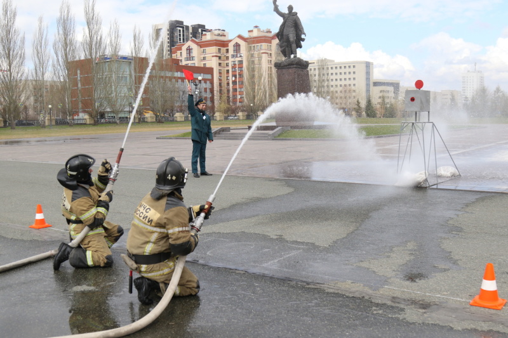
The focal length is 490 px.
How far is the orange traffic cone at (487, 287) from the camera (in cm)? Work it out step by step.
Edges: (492, 263), (474, 306)
Actual size ≈ 36.8 cm
Apparent size = √((492 − 474)² + (306 − 263)²) = 47 px
Distance = focal length × actual size ÷ apparent size = 490 × 36.8 ÷ 47 = 383.7 cm
